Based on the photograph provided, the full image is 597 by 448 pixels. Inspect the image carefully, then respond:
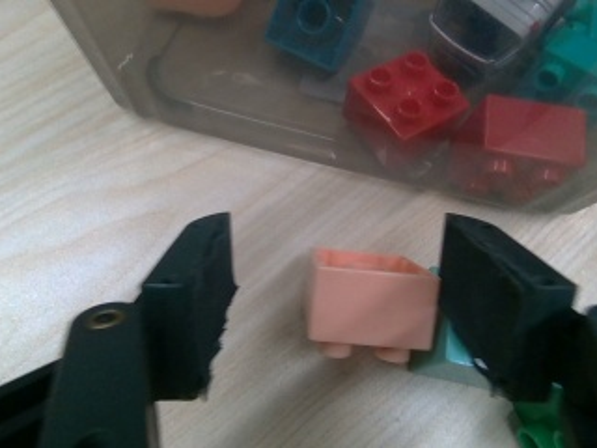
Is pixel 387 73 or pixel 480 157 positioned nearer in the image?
pixel 387 73

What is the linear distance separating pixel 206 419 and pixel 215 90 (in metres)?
0.100

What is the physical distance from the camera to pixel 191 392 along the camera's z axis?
7.3 centimetres

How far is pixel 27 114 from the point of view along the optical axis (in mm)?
157

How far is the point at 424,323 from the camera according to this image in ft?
0.303

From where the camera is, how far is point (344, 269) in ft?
0.290

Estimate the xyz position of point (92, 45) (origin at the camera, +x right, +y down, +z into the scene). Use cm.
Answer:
(-6.5, -5.6, 12.7)

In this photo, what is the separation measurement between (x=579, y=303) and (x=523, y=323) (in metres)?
0.095

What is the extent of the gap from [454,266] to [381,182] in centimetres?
7.2

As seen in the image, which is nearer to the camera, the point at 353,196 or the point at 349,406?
the point at 349,406

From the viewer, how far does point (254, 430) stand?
117 millimetres

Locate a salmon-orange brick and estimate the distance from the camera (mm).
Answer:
[370, 303], 98 mm

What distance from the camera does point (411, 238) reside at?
147 mm

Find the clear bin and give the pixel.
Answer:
(215, 103)

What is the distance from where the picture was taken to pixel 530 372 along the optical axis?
0.070 m

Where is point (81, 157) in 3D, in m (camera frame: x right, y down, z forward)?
(-0.081, -0.025, 0.151)

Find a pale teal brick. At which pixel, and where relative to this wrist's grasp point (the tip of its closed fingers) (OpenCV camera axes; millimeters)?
[452, 364], offset (29, 29, -10)

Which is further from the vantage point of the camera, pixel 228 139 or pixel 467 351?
pixel 228 139

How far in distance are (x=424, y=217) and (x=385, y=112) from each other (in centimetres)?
4.7

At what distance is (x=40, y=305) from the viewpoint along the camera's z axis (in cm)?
12.7
